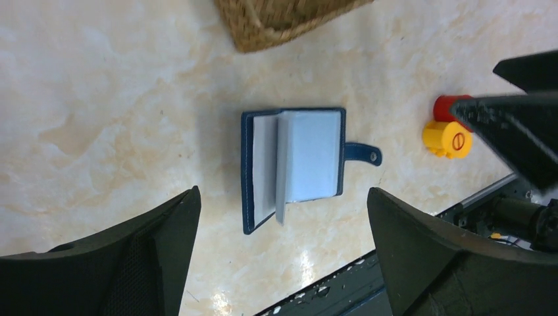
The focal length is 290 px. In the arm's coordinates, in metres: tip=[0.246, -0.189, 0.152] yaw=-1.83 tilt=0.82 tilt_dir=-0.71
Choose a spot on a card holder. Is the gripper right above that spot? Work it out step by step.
Card holder: pixel (297, 151)
Where the gripper would land: (237, 167)
Gap right in the picture ≈ 0.074 m
Gap up in the picture ≈ 0.004 m
Picture right, in the arm's axes = (cos(yaw), sin(yaw)) = (cos(-1.83), sin(-1.83)) = (-0.256, -0.967)
Picture up, in the arm's axes = (-sin(yaw), cos(yaw)) = (0.967, -0.256)
Move = gap right × picture right + gap up × picture up = 0.074 × (-0.256, -0.967) + 0.004 × (0.967, -0.256) = (-0.015, -0.073) m
Target = tip + move = (0.246, -0.189) + (-0.015, -0.073) = (0.231, -0.262) m
Length of the move = √((-0.015)² + (-0.073)²) = 0.075 m
Lined up (within 0.02 m)? 0.075 ≥ 0.02, so no
